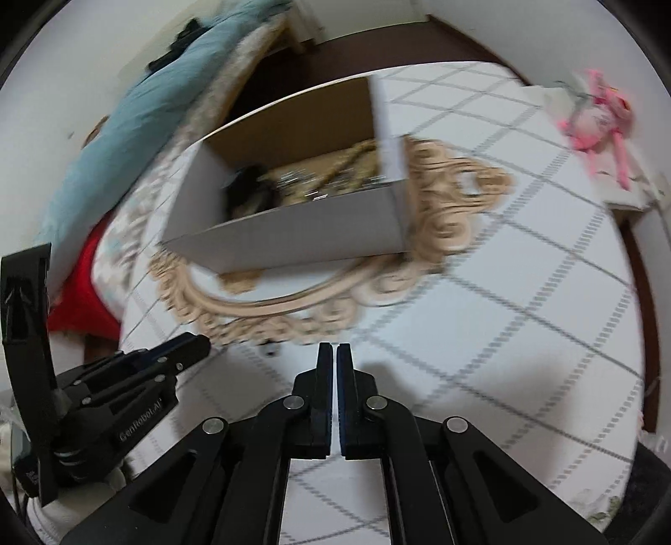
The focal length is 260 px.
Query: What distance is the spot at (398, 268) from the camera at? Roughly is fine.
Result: 17 cm from the camera.
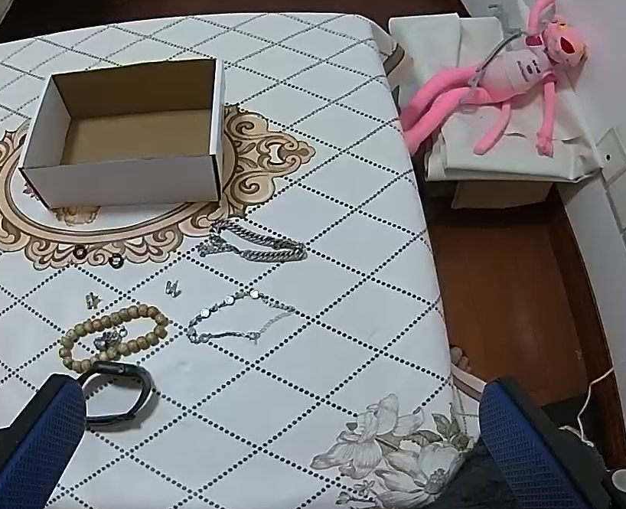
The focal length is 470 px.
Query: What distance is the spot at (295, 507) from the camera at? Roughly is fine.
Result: 32 cm from the camera.
